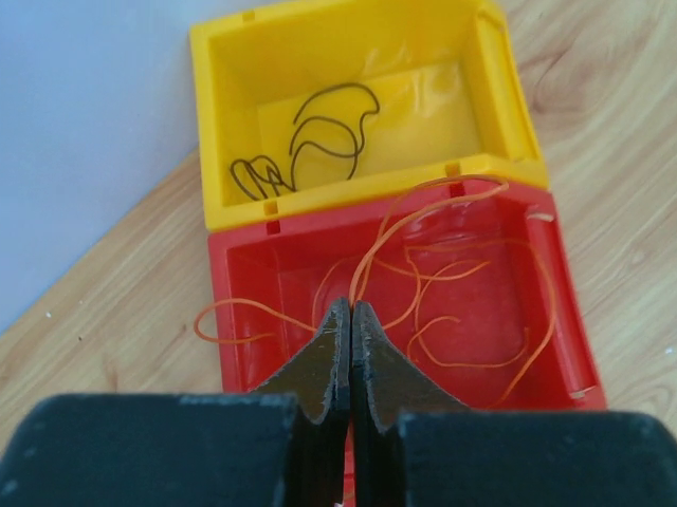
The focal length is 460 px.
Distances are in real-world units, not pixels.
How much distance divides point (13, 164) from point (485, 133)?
26.4 centimetres

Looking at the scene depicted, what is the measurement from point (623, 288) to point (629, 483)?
273mm

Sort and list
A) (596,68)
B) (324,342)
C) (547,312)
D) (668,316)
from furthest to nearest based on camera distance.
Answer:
1. (596,68)
2. (668,316)
3. (547,312)
4. (324,342)

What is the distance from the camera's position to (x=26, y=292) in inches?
12.66

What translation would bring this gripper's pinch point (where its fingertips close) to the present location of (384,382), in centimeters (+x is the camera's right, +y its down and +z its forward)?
(0.4, 0.5, -6.6)

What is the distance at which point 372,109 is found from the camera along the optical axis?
30.7 cm

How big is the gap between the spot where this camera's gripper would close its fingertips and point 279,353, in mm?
126

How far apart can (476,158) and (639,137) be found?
0.457 ft

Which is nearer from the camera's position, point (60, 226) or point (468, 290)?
point (468, 290)

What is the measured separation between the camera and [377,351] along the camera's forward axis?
0.100m

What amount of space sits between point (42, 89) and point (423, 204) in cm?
19.2

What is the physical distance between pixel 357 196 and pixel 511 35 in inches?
7.10

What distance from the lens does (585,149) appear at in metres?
0.279

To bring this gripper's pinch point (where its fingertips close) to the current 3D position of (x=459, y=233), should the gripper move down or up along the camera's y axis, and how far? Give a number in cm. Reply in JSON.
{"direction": "up", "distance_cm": 3.0}

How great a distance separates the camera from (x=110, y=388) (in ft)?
1.019

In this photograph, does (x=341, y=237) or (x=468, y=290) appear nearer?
(x=341, y=237)

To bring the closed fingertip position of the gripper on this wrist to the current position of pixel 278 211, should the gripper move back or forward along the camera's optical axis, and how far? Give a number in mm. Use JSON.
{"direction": "forward", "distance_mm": 74}

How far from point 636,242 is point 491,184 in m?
0.120

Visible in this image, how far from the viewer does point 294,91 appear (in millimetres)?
312

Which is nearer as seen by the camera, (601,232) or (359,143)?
(601,232)

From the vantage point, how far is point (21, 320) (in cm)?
33.3

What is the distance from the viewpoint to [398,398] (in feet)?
0.243

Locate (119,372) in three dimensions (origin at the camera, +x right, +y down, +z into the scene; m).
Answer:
(-0.147, 0.080, 0.311)

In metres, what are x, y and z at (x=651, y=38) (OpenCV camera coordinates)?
(0.200, -0.138, 0.283)

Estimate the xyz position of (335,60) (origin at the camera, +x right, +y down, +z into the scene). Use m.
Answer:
(-0.001, -0.122, 0.289)

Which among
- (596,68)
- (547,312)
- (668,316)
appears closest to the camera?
(547,312)

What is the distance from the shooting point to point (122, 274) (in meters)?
0.324
